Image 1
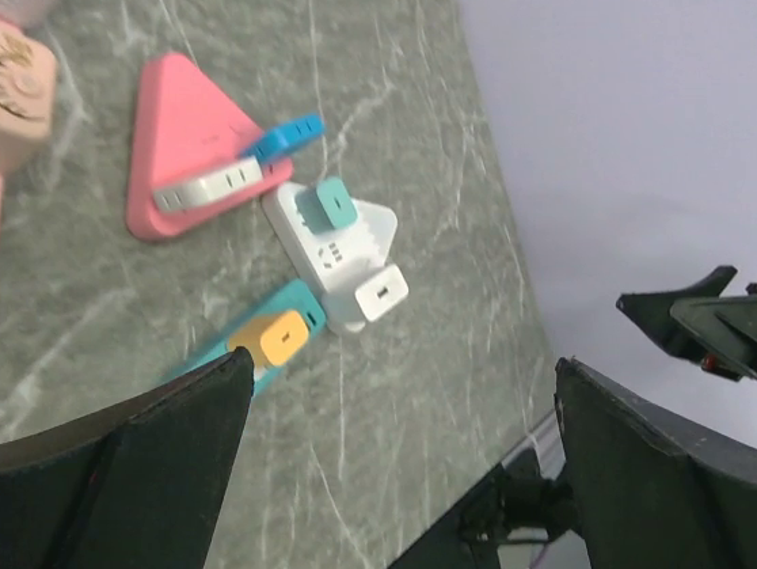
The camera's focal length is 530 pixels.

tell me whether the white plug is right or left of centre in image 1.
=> left
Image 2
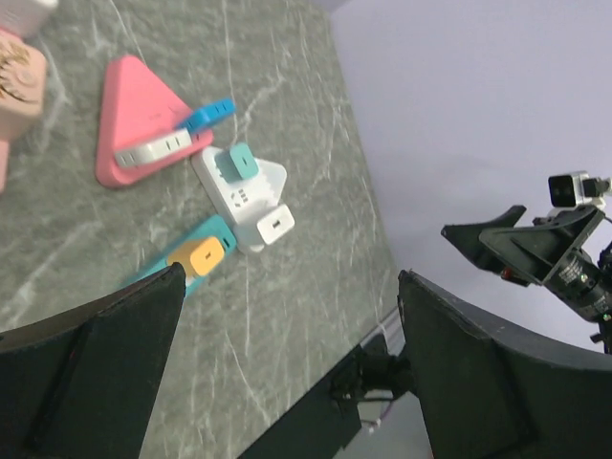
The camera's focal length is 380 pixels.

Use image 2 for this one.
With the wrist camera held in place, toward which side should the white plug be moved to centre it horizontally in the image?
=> right
